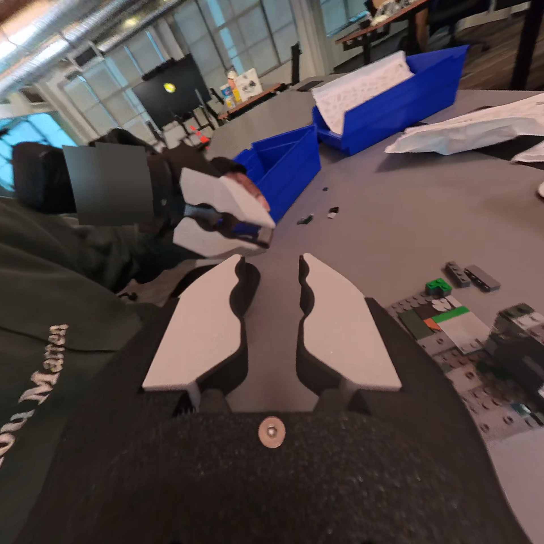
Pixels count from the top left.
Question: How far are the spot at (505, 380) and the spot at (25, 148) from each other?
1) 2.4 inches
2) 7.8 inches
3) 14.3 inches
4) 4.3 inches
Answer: 3

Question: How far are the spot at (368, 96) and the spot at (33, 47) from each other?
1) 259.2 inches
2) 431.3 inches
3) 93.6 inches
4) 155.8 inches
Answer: 1

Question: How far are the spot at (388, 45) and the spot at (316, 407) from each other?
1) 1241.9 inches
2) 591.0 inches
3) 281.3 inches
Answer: 3

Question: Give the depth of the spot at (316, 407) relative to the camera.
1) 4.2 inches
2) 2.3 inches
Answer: 2

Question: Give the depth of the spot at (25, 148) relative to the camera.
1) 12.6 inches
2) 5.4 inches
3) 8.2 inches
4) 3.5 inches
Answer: 2

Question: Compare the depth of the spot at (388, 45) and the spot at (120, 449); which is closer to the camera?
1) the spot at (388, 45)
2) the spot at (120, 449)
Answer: 2

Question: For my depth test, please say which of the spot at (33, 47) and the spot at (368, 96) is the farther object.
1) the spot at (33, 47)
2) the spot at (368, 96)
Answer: 1

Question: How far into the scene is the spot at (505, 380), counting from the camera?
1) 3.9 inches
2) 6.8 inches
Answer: 2

